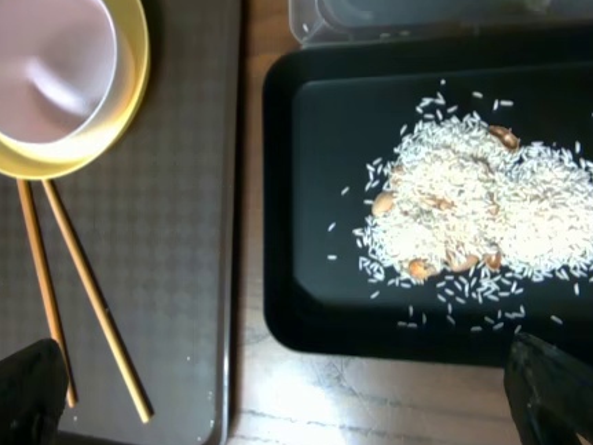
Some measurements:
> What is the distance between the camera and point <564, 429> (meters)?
0.077 m
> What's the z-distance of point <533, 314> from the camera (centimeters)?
28.5 cm
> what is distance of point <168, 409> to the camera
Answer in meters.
0.342 m
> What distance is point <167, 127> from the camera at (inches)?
13.1 in
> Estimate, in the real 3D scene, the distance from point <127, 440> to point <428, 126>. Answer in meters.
0.328 m
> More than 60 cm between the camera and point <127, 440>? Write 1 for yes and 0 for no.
0
